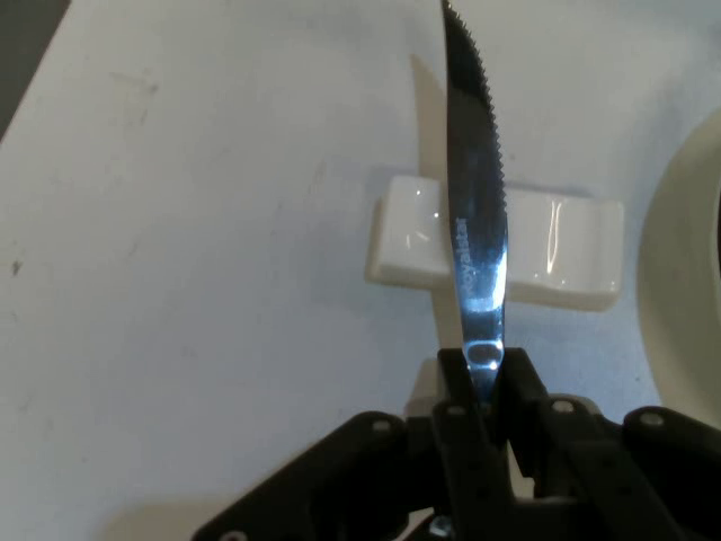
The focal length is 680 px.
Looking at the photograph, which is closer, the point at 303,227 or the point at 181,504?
the point at 181,504

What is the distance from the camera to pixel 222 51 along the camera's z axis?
0.25 metres

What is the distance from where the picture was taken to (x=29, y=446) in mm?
213

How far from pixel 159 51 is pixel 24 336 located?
11.1 centimetres

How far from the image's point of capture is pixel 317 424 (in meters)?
0.21

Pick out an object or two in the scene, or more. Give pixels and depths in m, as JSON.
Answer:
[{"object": "serrated blade", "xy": [473, 215], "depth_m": 0.180}]

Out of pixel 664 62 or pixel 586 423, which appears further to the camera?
pixel 664 62

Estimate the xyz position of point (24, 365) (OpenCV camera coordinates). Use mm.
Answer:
(-108, 31, 220)

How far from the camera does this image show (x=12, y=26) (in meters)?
0.26

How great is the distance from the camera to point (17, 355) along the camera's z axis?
221 mm

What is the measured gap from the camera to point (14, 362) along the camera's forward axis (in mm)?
220

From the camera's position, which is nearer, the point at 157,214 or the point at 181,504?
the point at 181,504

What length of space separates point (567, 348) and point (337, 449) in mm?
113

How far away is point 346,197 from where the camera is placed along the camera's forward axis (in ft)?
0.76

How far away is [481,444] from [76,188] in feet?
0.58

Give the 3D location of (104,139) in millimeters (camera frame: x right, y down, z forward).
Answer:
(-90, -46, 242)

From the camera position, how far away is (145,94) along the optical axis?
247 millimetres

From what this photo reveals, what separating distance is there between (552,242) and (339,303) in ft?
0.23
